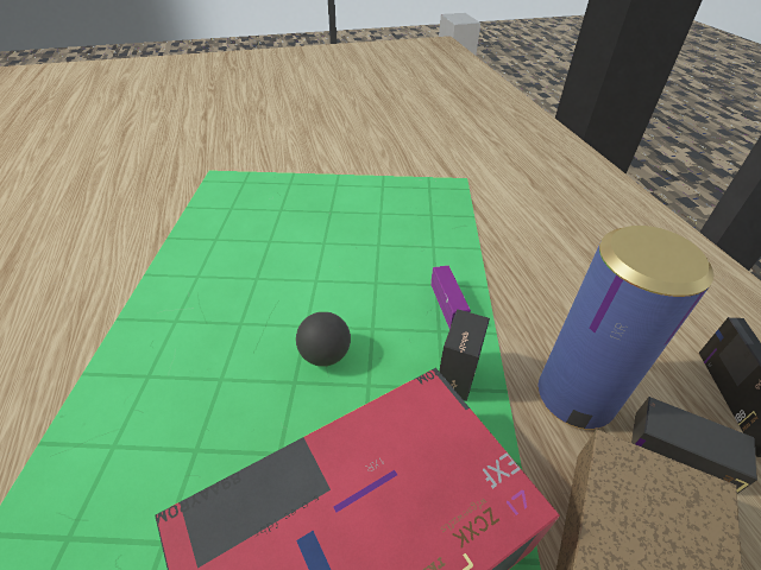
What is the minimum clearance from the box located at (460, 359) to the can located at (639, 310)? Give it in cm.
4.4

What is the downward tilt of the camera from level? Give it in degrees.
44

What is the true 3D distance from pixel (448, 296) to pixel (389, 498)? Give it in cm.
17.9

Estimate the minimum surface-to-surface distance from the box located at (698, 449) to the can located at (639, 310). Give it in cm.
1.2

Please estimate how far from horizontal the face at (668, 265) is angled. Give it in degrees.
0

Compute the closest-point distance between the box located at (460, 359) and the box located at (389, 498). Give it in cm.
2.0

